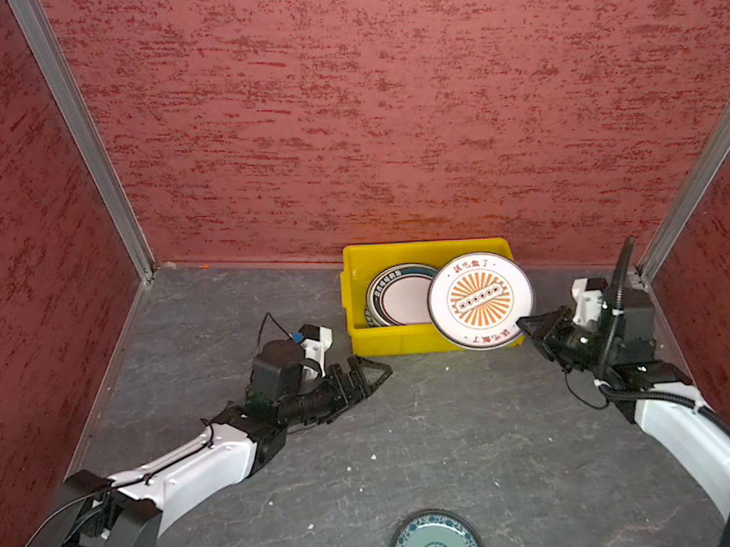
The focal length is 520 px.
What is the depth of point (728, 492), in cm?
49.0
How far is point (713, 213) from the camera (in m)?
1.061
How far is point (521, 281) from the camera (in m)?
0.906
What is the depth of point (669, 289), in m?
1.219
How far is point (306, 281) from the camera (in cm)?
122.7
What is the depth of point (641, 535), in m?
0.858
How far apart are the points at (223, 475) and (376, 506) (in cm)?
36.9
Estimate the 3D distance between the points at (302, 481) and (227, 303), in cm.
46.6
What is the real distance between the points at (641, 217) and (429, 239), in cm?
47.7
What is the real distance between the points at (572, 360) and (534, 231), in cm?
52.1
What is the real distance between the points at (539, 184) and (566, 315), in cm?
43.6
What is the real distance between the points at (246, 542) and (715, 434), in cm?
67.9
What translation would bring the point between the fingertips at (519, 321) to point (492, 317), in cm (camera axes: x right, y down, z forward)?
-4.1, -0.7, 2.0
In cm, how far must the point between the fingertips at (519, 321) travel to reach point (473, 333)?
7.9
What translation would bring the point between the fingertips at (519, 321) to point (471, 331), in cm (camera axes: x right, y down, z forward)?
-7.7, 1.6, 1.9
